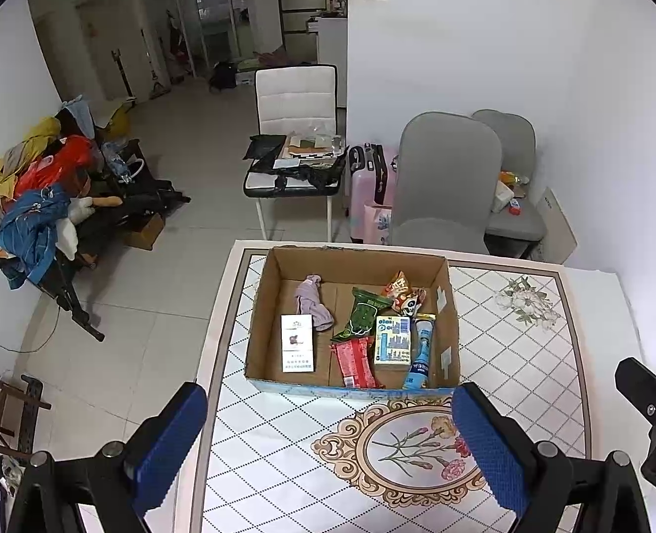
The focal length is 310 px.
What is the distance between the camera and the spot at pixel (194, 505)? Tell me briefly. The depth is 372 millimeters.
What distance separates the spot at pixel (205, 53) from the camera? Tell me briefly. That's 3295 millimeters.
depth check: the spot at pixel (116, 147) vs the spot at pixel (133, 127), which is farther
Tell me briefly. I think the spot at pixel (133, 127).
How far apart are the spot at pixel (356, 514) and the spot at pixel (517, 270) in real space, point to point? Tell me briefly. Estimated: 647 millimeters.
How far into the scene is the spot at pixel (423, 64), counting from the camera? Tell me briefly. Maybe 1045 millimeters.
How far is the spot at pixel (356, 514) from me, looking through this camera? Tell me briefly. Roughly 376 millimeters.
